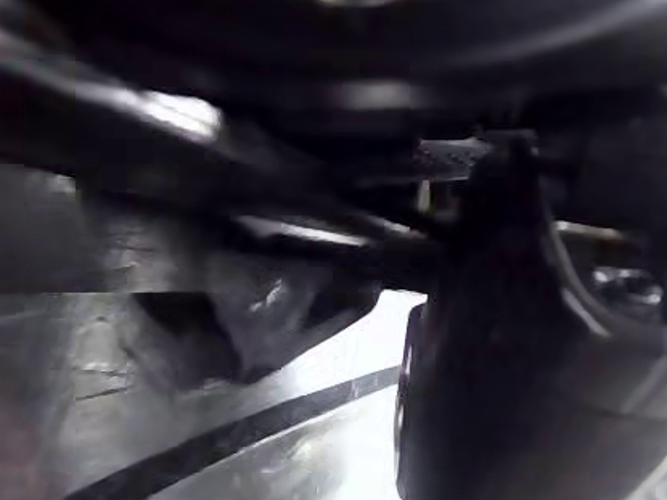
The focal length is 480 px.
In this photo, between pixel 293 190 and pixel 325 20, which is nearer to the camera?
pixel 325 20

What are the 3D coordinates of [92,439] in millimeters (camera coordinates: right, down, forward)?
(-36, 28, 72)

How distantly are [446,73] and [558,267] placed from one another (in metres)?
0.025

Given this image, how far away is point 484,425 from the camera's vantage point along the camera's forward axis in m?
0.062

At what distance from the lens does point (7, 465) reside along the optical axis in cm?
6.5

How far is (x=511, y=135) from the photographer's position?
0.061 metres

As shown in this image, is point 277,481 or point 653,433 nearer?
point 653,433

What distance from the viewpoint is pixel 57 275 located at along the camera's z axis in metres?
0.063

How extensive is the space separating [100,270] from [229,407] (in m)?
0.036

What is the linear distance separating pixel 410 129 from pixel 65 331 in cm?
5.4

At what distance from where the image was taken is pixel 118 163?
61mm

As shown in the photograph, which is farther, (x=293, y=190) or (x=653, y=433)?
(x=293, y=190)

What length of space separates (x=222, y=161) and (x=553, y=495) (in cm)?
6.2

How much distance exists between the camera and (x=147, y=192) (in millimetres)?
66

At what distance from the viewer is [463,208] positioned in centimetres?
7.2

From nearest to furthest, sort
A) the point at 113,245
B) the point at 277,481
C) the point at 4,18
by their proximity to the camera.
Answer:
the point at 4,18, the point at 113,245, the point at 277,481

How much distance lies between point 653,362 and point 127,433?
73mm

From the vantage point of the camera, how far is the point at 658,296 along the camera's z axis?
0.176 ft

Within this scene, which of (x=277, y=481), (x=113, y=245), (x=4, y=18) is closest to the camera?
(x=4, y=18)

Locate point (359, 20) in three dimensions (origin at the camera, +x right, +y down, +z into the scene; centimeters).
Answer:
(0.3, -2.3, 4.9)

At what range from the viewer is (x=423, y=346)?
0.074 meters

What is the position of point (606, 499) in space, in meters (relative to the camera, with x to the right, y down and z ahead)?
(0.036, 0.032, 0.060)
